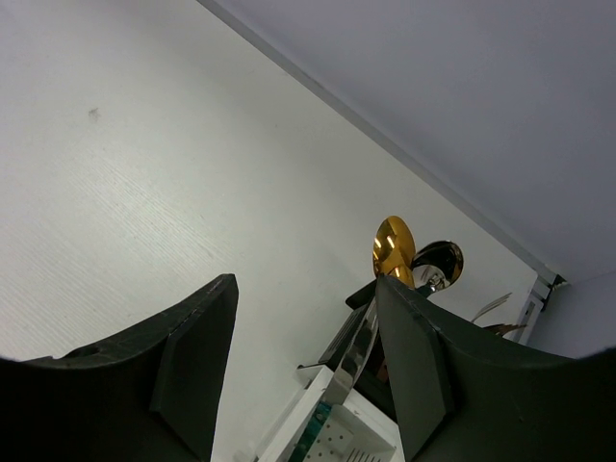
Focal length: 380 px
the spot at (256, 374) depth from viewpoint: 16.6 inches
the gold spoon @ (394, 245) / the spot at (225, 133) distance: 12.1 inches
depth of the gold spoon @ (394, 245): 13.2 inches
